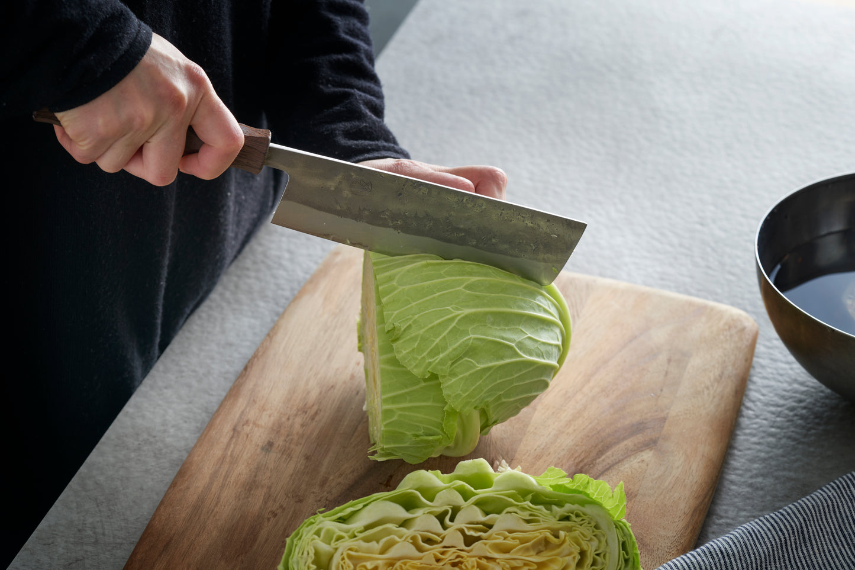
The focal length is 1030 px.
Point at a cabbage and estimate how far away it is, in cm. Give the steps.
Location: (452, 352)
Edges: (367, 412), (553, 285)
Size in pixels = √((553 - 367)² + (412 - 285)²) = 225 px
True size ≈ 12.2 cm
Depth = focal length × true size / size in pixels = 1030 × 12.2 / 225 = 55.8 cm
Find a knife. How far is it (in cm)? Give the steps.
Location: (405, 212)
Edges: (32, 114), (567, 255)
Size in pixels = √((567 - 32)² + (255 - 114)²) = 553 px
True size ≈ 29.8 cm
Depth = focal length × true size / size in pixels = 1030 × 29.8 / 553 = 55.5 cm
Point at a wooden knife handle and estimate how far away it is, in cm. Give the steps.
Location: (195, 143)
Edges: (32, 115), (265, 151)
Size in pixels = √((265 - 32)² + (151 - 115)²) = 236 px
True size ≈ 12.1 cm
Depth = focal length × true size / size in pixels = 1030 × 12.1 / 236 = 52.8 cm
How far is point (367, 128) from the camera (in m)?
0.654
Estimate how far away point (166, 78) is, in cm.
48.3
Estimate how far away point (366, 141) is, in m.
0.648
